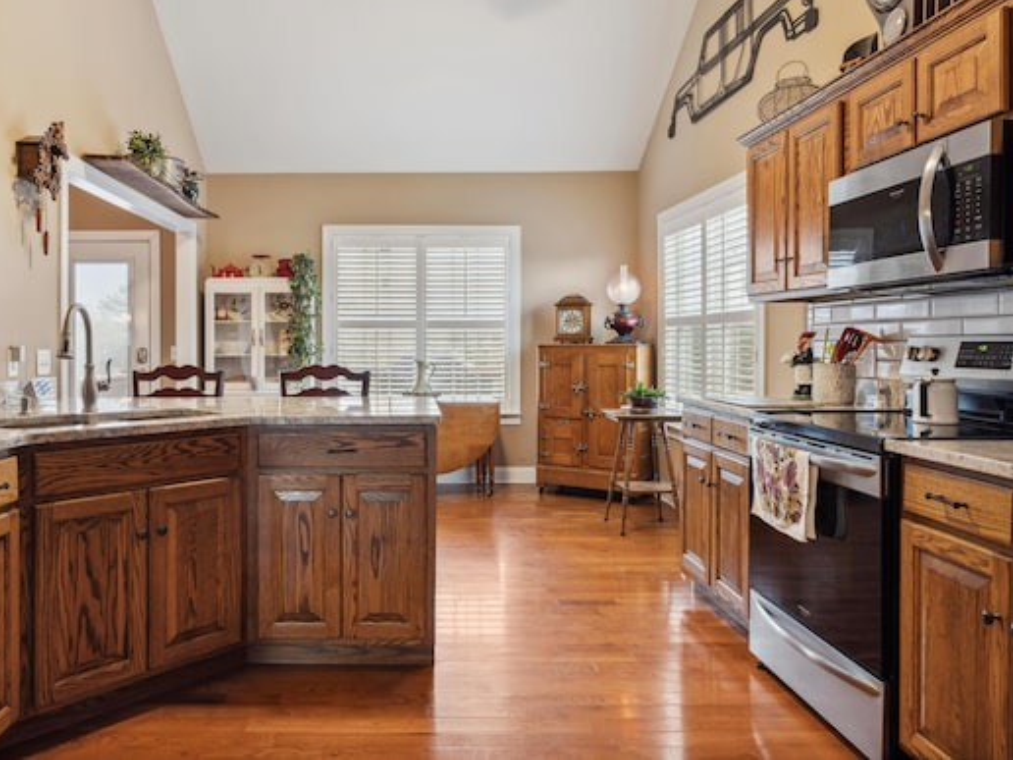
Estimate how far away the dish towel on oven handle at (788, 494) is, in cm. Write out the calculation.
Edge pixels: (756, 434), (814, 539)
Real span ≈ 39.5 cm
Apparent span = √((814 − 756)² + (539 − 434)²) = 120 px
Focal length ≈ 730 px
Distance from the camera = focal length × real span / apparent span = 730 × 39.5 / 120 = 240.3 cm
